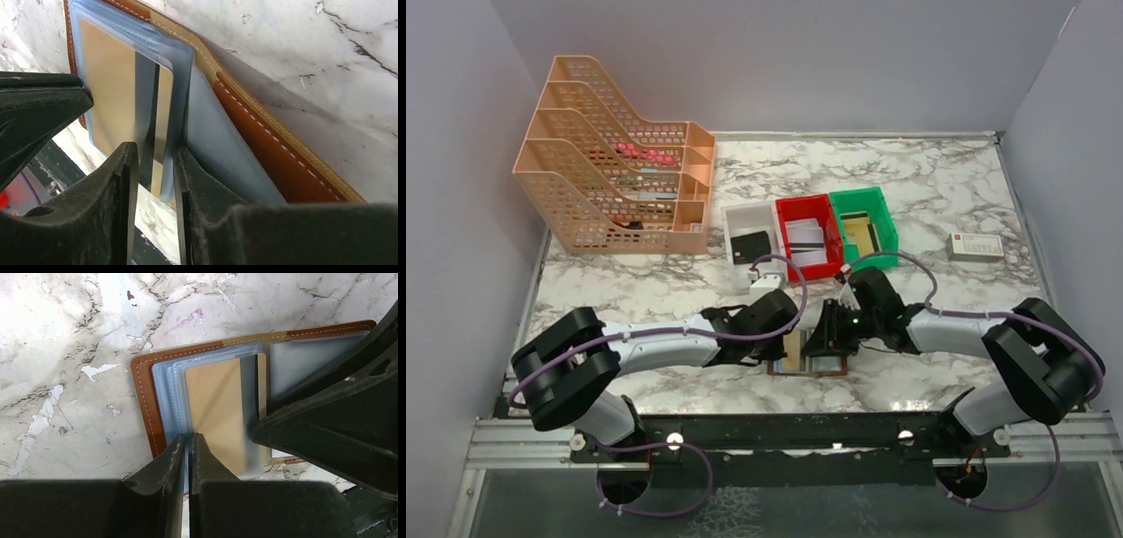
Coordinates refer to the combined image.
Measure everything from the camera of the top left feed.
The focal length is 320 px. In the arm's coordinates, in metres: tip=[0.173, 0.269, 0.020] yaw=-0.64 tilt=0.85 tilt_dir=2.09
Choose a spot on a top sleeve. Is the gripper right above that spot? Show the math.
Top sleeve: at (181, 70)
Where the gripper would land: (155, 148)
Offset right in the image ≈ 0.015 m
Offset up in the image ≈ 0.045 m
Image right, in the arm's axes = (cos(yaw), sin(yaw)) = (cos(-0.64), sin(-0.64)) = (0.802, -0.597)
Image up, in the arm's axes = (-sin(yaw), cos(yaw)) = (0.597, 0.802)
Move = offset right × image right + offset up × image up = 0.015 × (0.802, -0.597) + 0.045 × (0.597, 0.802) = (0.039, 0.027) m
New position = tip + move = (0.173, 0.269) + (0.039, 0.027) = (0.212, 0.296) m
Distance to move = √(0.039² + 0.027²) = 0.047 m
Lined up (within 0.02 m)? 0.047 ≥ 0.02, so no
